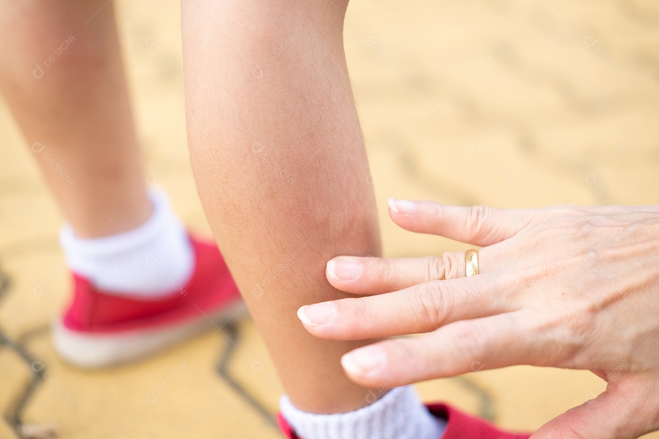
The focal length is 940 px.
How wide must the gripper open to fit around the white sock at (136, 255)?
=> 7.2 cm
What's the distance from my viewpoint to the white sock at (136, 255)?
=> 65.1 cm
